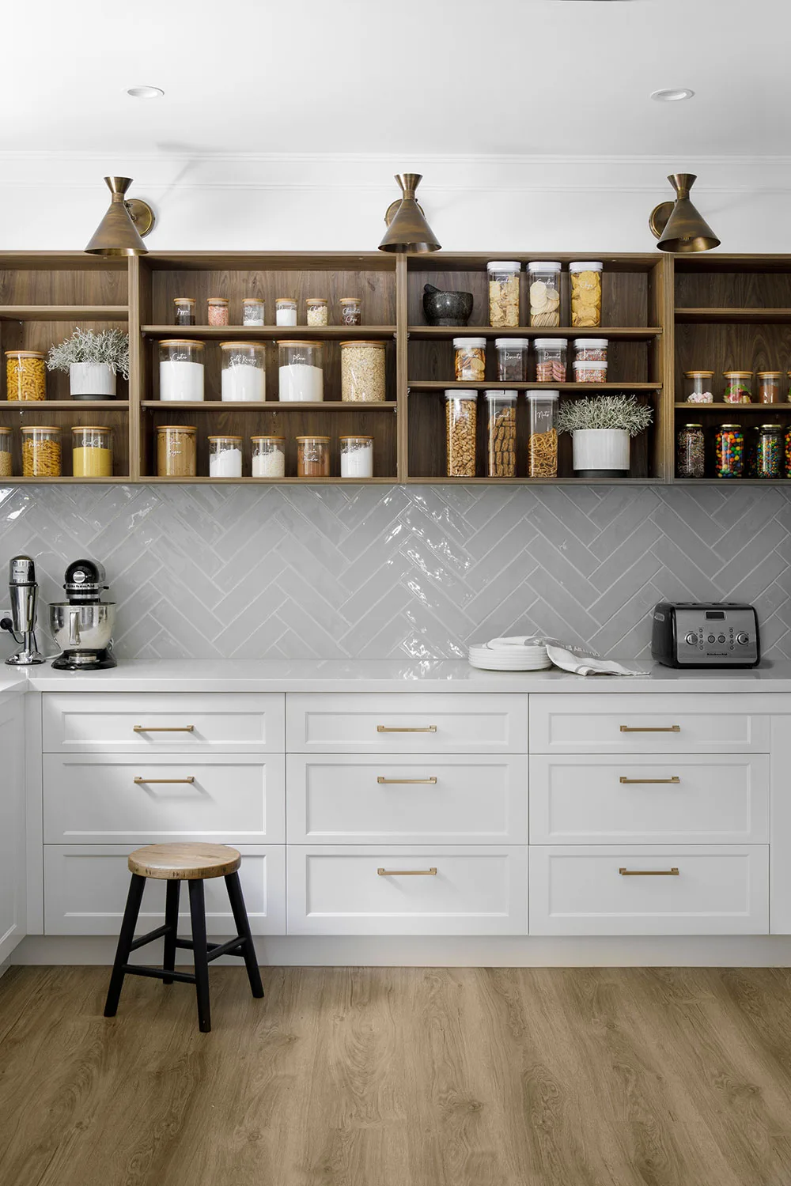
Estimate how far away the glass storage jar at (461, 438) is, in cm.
366.6
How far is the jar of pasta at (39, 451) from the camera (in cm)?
372.1
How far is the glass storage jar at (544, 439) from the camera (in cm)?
368.4
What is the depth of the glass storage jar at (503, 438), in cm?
366.8
